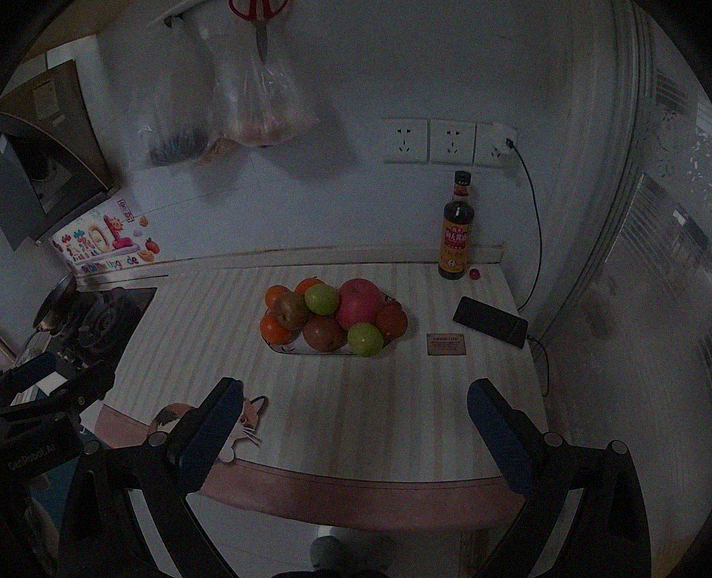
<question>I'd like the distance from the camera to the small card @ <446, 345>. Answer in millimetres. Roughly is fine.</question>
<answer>Its depth is about 492mm.</answer>
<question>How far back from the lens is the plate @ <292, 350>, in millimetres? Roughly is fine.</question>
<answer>Looks like 504mm.</answer>
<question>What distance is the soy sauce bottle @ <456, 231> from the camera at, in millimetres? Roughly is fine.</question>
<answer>Close to 505mm.</answer>
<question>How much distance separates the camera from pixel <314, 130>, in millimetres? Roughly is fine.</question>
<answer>Somewhere near 434mm.</answer>
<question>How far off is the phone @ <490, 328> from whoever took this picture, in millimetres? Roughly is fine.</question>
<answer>Depth: 495mm.</answer>
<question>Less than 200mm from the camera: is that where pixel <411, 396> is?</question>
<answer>no</answer>
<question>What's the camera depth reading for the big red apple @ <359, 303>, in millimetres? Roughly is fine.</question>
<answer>Somewhere near 474mm.</answer>
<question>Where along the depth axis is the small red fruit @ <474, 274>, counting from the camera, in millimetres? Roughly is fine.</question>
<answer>Roughly 584mm from the viewpoint.</answer>
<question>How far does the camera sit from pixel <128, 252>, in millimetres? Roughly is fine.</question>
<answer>Around 693mm.</answer>
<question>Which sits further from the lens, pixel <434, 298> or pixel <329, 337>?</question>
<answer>That's pixel <434, 298>.</answer>
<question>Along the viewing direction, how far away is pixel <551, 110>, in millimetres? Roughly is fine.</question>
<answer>Around 319mm.</answer>
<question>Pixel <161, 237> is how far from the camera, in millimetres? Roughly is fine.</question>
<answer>I'd say 644mm.</answer>
